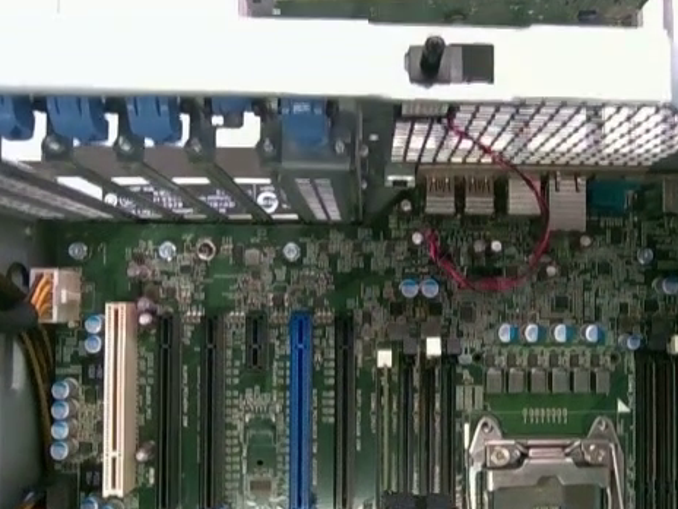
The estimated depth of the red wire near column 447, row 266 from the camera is 27.5 centimetres.
